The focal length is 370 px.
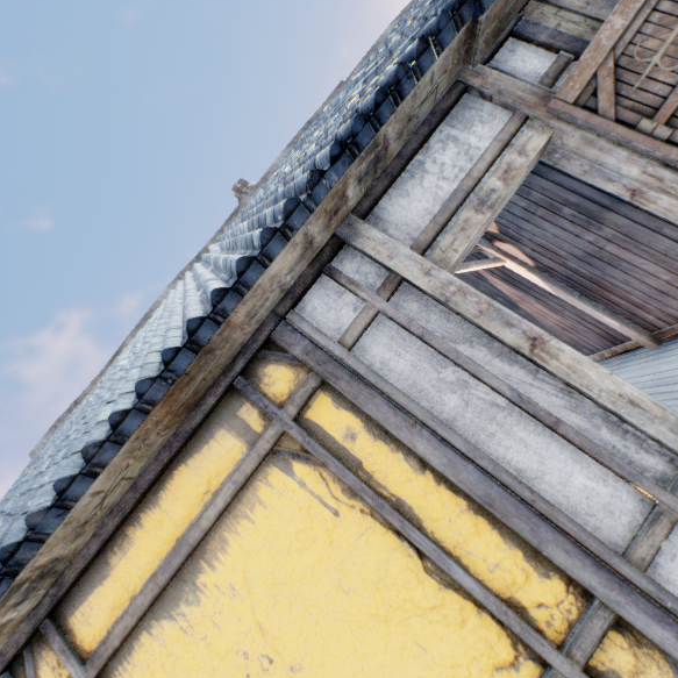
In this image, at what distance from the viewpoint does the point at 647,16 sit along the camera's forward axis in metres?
2.11

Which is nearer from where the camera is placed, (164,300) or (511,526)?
(511,526)

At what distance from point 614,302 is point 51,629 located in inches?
236

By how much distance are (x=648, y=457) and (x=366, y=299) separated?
65.5 inches

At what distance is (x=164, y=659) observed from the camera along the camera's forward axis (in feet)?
6.86

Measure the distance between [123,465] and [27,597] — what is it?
2.80ft

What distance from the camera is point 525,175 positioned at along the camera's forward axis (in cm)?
246

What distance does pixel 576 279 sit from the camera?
15.5ft

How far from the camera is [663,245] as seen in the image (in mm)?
3455

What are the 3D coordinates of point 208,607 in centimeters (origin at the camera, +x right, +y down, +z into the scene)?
(-73, 149, 211)

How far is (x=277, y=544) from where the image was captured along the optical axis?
2.12 metres

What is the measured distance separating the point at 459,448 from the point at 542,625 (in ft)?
2.84

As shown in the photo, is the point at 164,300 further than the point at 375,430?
Yes

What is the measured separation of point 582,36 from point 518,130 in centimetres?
87

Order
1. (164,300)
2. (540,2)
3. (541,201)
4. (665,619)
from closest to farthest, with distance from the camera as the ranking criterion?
(665,619)
(540,2)
(541,201)
(164,300)

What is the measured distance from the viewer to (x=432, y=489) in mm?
2049

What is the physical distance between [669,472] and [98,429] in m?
2.84

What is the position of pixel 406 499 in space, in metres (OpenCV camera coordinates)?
(0.36, 0.87, 2.06)

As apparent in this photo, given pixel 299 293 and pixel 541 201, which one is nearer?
pixel 299 293

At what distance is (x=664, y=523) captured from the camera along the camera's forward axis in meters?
1.82

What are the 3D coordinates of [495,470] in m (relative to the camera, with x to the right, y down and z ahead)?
(0.82, 0.68, 1.98)

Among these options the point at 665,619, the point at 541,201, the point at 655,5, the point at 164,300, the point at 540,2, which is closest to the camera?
the point at 665,619

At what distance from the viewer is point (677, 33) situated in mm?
2067
